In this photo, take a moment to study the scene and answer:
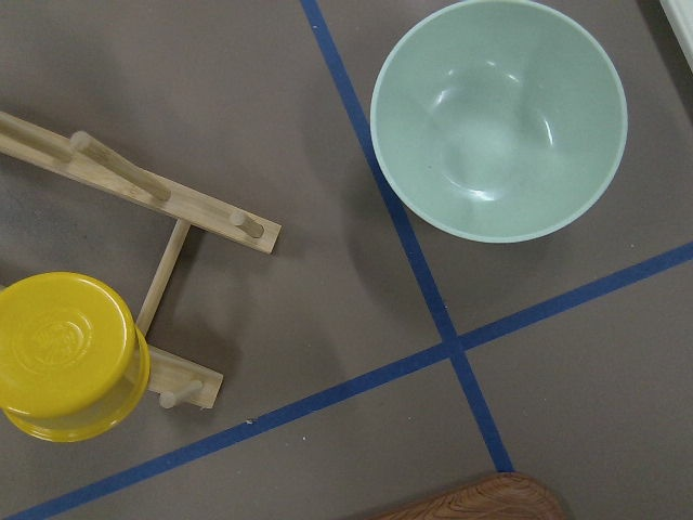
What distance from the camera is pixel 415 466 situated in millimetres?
308

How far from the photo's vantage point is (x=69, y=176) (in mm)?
290

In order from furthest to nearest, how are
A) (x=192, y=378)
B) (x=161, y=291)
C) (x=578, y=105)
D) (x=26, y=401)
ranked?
(x=161, y=291) → (x=192, y=378) → (x=578, y=105) → (x=26, y=401)

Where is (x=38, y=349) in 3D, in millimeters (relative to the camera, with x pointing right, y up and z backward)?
(-134, -38, -218)

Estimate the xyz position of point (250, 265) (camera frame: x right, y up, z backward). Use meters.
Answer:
(-0.062, -0.002, -0.323)

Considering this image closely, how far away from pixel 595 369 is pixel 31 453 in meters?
0.359

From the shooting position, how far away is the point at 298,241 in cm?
32.3

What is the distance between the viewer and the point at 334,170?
0.325 m

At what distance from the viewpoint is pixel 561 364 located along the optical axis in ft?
1.011

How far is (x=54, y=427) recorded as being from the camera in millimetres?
236

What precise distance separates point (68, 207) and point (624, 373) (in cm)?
37.0

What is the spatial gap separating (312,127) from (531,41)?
138mm

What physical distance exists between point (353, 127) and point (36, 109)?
21.6 centimetres

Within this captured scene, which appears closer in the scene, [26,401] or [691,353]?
[26,401]

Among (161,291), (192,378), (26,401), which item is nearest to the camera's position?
(26,401)

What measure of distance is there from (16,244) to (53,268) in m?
0.031

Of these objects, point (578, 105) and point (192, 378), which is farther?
point (192, 378)

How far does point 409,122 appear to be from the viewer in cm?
30.1

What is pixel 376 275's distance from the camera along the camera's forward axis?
0.318 metres

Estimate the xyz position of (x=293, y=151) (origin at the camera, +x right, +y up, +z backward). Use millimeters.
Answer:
(-34, 72, -327)

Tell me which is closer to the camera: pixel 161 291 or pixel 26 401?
pixel 26 401

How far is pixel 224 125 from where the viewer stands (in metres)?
0.331

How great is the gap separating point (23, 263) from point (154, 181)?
0.129m
